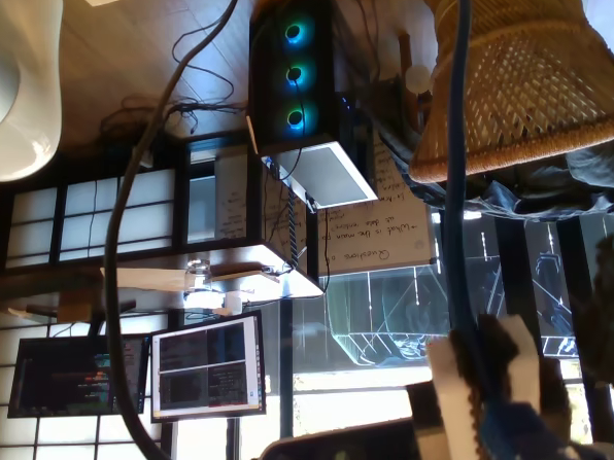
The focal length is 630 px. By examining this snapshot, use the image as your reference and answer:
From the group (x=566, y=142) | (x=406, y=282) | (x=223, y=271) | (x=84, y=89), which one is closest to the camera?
(x=566, y=142)

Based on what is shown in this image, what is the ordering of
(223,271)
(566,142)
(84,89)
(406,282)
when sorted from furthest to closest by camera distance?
(406,282) → (84,89) → (223,271) → (566,142)

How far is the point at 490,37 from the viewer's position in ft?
4.78

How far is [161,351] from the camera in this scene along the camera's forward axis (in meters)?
2.23

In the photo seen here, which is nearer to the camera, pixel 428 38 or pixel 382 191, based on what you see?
pixel 428 38

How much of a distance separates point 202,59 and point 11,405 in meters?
1.51

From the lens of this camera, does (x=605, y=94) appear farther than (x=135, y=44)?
No

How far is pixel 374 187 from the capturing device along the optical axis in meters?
2.04

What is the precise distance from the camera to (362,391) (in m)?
3.22

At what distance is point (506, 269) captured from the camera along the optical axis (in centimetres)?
263.4

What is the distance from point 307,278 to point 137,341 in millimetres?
719

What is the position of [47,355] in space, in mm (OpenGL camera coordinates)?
(-992, -481, -2399)

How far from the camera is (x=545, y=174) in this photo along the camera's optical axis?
1.83 m

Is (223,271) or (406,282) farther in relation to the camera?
(406,282)

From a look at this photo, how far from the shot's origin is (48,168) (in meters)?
2.78

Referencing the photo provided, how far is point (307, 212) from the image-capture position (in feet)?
7.70

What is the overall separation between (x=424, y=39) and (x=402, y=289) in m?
1.30

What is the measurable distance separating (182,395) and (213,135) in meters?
1.06

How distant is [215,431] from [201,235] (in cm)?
82.6

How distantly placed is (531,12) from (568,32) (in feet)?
0.31

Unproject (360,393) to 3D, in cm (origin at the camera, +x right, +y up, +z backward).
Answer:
(27.0, -83.4, -320.0)

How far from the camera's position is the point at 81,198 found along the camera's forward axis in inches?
106.40

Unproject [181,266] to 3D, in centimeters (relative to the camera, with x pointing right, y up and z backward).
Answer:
(-36.8, -10.6, -183.7)
